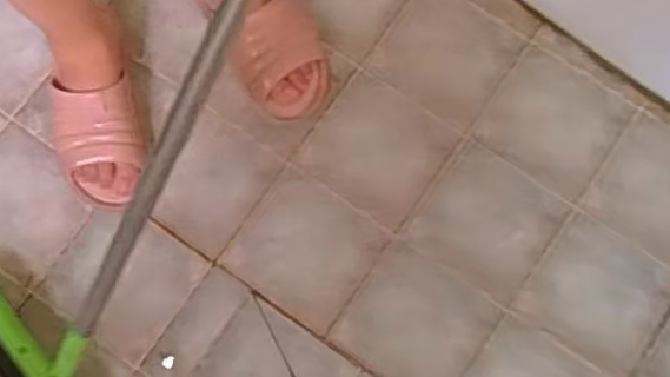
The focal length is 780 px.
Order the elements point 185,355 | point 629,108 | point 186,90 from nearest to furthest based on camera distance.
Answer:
point 186,90, point 185,355, point 629,108

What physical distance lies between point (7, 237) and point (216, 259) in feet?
0.789

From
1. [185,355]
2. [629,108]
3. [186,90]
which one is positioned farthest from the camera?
[629,108]

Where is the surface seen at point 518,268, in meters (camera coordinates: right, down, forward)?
(0.202, 0.091, 0.925)

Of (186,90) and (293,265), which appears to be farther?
(293,265)

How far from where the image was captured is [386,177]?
94.1 centimetres

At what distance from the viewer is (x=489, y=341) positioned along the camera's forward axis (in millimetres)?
894

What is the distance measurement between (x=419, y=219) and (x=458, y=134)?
4.58 inches

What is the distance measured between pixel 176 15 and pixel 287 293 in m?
0.363

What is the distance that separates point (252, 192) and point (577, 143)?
1.278ft

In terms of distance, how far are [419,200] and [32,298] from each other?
0.458m

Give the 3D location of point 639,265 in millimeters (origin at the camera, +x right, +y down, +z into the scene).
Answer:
(336, 90, 947)

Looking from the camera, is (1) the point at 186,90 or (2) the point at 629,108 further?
(2) the point at 629,108

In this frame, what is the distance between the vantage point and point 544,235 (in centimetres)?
94.5

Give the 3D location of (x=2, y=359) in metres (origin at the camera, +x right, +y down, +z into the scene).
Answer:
(-0.356, 0.184, 0.790)

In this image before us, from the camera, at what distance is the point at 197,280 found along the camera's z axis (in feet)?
2.850

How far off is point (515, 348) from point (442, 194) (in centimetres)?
19.0

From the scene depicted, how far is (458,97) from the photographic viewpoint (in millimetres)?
985

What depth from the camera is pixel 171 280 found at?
0.859 metres

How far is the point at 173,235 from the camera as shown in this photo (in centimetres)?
87.2

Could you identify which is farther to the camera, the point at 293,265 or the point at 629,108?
the point at 629,108

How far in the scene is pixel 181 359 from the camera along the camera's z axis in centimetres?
84.1

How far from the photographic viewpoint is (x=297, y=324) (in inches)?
34.35
